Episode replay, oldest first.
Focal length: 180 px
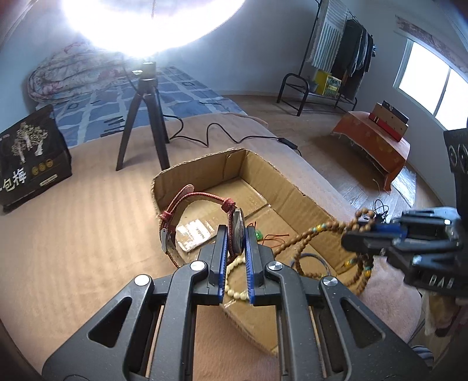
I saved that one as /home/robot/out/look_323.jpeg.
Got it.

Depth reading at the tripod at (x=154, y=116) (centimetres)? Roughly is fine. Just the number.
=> 24
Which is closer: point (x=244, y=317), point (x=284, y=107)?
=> point (x=244, y=317)
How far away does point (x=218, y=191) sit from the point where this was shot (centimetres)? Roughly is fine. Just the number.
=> 29
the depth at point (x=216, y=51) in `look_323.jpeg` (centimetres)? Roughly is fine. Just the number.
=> 129
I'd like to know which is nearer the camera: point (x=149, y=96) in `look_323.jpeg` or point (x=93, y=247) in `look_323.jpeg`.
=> point (x=93, y=247) in `look_323.jpeg`
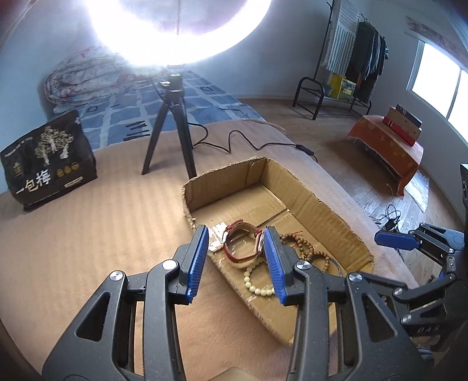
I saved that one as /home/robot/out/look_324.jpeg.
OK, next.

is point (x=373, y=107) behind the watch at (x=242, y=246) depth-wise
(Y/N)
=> Y
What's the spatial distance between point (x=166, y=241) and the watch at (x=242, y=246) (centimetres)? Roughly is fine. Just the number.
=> 11
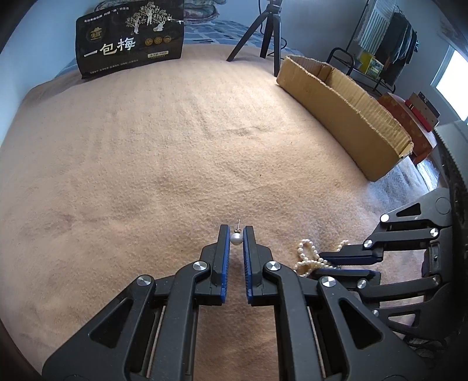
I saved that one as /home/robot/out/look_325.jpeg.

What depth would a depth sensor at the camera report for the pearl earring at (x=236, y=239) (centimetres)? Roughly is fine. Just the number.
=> 12
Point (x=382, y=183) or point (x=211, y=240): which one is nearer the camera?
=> point (x=211, y=240)
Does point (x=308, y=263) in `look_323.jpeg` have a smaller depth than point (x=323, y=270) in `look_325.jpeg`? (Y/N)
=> N
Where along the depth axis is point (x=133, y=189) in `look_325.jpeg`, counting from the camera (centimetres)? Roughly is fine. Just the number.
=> 14
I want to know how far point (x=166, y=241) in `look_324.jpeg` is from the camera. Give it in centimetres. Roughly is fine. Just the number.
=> 24
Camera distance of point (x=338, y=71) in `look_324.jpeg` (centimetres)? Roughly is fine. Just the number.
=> 143
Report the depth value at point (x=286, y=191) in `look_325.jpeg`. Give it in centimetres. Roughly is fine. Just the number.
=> 17
